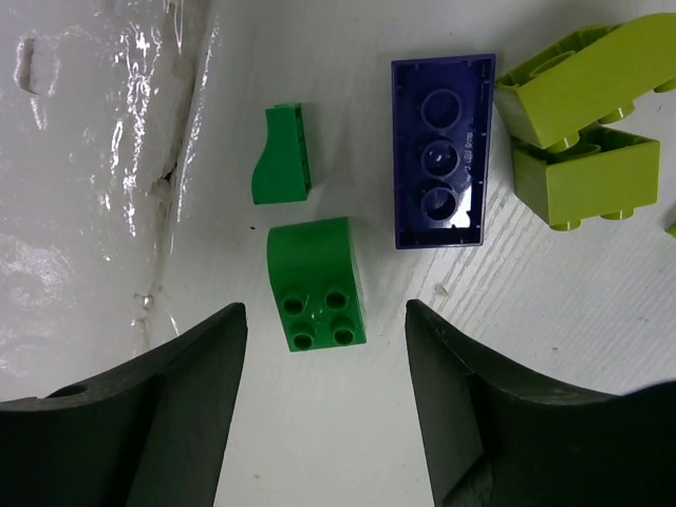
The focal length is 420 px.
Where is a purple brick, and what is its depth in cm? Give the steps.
Location: (442, 95)
Edge pixels: (443, 58), (446, 245)
Size in pixels = sqrt((446 - 443)**2 + (245 - 58)**2) = 187 px
Physical size ~ 6.2 cm
Distance from the camera = focal length * physical size / size in pixels = 420 * 6.2 / 187 = 13.9 cm
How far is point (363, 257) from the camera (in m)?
0.17
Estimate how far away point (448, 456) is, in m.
0.09
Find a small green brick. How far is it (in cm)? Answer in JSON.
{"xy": [583, 81], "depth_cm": 11.0}
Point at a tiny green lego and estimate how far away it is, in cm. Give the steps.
Location: (313, 277)
Edge pixels: (305, 224), (323, 347)
Size in pixels = sqrt((323 - 305)**2 + (347 - 224)**2) = 124 px
Physical size ~ 4.8 cm
Distance from the camera = focal length * physical size / size in pixels = 420 * 4.8 / 124 = 16.3 cm
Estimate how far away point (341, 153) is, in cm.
15.2
